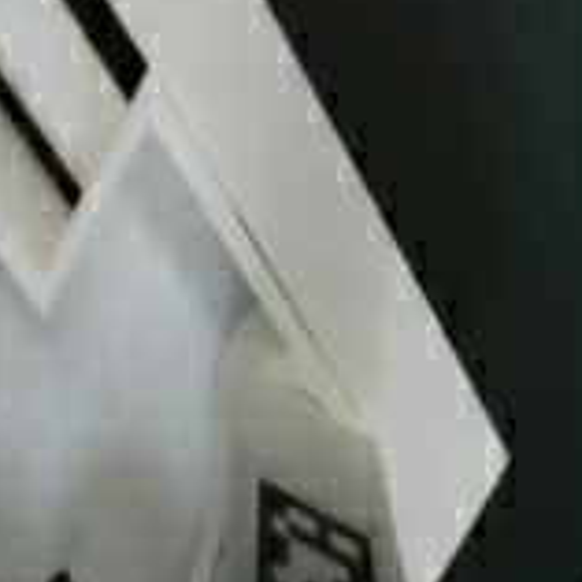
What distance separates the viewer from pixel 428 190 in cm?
15.3

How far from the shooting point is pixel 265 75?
11.4 centimetres

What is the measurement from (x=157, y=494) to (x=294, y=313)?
0.182 feet

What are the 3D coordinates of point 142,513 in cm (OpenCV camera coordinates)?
(-4.0, 3.4, 15.5)

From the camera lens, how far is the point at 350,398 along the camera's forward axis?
128mm

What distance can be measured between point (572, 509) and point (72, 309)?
145 mm

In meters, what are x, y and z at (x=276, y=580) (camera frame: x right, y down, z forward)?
(-0.002, 0.023, 0.084)

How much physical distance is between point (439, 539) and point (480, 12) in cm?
7.3

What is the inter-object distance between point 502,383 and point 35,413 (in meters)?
0.125

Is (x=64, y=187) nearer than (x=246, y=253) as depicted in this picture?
No

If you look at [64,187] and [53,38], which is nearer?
[53,38]

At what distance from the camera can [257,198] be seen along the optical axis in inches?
4.67

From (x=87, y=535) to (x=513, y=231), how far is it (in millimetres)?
122

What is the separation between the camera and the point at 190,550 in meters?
0.159

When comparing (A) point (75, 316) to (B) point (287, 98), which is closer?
(B) point (287, 98)

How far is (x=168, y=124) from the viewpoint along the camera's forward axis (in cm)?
11.4

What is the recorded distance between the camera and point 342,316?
0.125 m

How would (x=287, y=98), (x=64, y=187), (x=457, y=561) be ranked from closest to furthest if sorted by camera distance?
(x=287, y=98), (x=64, y=187), (x=457, y=561)

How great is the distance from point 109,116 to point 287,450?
0.057 m

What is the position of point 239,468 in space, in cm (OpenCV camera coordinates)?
(-0.9, 1.7, 9.7)

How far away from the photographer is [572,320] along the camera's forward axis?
0.541ft

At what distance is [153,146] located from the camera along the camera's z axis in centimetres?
14.1

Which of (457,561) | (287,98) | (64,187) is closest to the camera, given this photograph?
(287,98)
